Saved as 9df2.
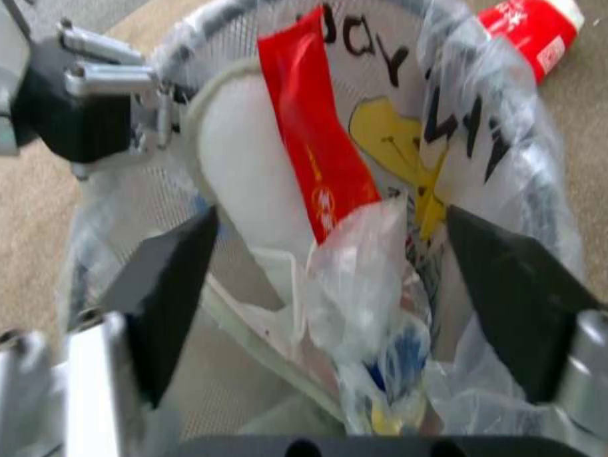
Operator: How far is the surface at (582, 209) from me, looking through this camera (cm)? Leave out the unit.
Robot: 41.3
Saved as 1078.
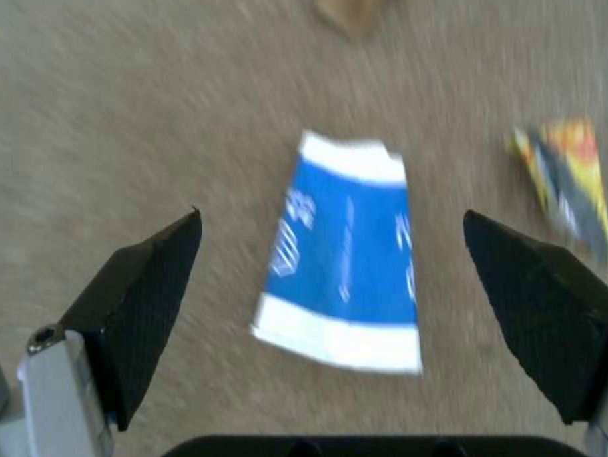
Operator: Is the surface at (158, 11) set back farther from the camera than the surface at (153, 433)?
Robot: Yes
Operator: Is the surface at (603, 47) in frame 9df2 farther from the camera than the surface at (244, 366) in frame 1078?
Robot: Yes
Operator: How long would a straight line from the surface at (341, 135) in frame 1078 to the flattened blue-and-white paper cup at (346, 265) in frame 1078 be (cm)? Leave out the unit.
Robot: 8.4
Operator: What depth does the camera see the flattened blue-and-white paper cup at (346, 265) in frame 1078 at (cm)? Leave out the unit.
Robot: 23.0
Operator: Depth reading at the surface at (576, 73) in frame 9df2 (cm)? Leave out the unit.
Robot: 49.4
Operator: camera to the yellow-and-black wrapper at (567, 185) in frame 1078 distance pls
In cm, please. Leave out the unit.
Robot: 24.5
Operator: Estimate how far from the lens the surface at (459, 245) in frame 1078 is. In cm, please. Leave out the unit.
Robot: 26.4
